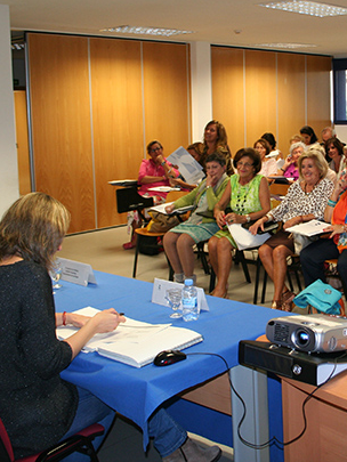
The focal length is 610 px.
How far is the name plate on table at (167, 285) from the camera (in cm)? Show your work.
Endpoints: (152, 290), (207, 302)
Real size ≈ 27.4 cm
Apparent size = sqrt((207 - 152)^2 + (302 - 290)^2) = 56 px
Distance from the camera = focal length * real size / apparent size = 610 * 27.4 / 56 = 298.5 cm
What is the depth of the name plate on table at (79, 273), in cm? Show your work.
Endpoints: (57, 259), (96, 283)
Real size ≈ 26.0 cm
Apparent size = sqrt((96 - 57)^2 + (283 - 259)^2) = 46 px
Distance from the camera = focal length * real size / apparent size = 610 * 26.0 / 46 = 344.8 cm
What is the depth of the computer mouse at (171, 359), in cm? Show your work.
Endpoints: (153, 362), (186, 353)
Real size ≈ 12.7 cm
Apparent size = sqrt((186 - 153)^2 + (362 - 353)^2) = 34 px
Distance from the camera = focal length * real size / apparent size = 610 * 12.7 / 34 = 227.9 cm
